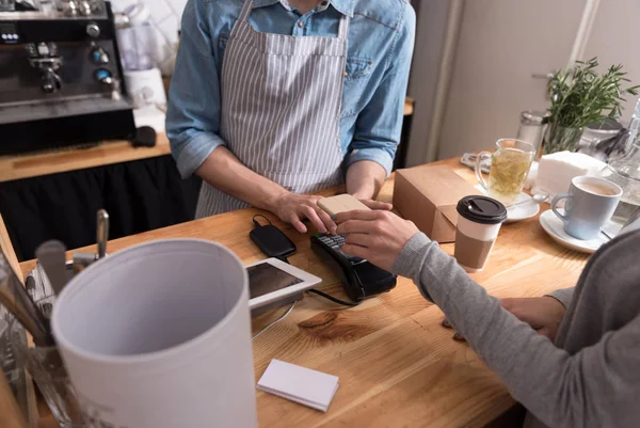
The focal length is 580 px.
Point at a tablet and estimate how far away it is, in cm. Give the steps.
Pixel: (275, 282)
Edges: (249, 286), (317, 276)
Apparent size = sqrt((317 - 249)**2 + (286 - 276)**2) = 69 px
True size ~ 11.1 cm
Depth = focal length * true size / apparent size = 580 * 11.1 / 69 = 93.3 cm
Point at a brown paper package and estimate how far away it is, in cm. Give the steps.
Pixel: (431, 199)
Edges: (403, 170), (454, 240)
Apparent size = sqrt((454 - 403)**2 + (240 - 170)**2) = 87 px
True size ~ 17.1 cm
Depth = focal length * true size / apparent size = 580 * 17.1 / 87 = 114.0 cm
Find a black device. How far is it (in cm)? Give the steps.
Pixel: (352, 268)
Edges: (312, 237), (384, 291)
Apparent size = sqrt((384 - 312)**2 + (291 - 237)**2) = 90 px
True size ~ 15.0 cm
Depth = focal length * true size / apparent size = 580 * 15.0 / 90 = 96.7 cm
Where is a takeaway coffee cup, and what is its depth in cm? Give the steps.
Pixel: (477, 231)
Edges: (467, 271), (485, 196)
Apparent size = sqrt((485 - 467)**2 + (271 - 196)**2) = 77 px
True size ~ 13.2 cm
Depth = focal length * true size / apparent size = 580 * 13.2 / 77 = 99.4 cm
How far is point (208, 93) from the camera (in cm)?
124.5
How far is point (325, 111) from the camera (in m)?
1.276
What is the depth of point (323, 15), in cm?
120.7
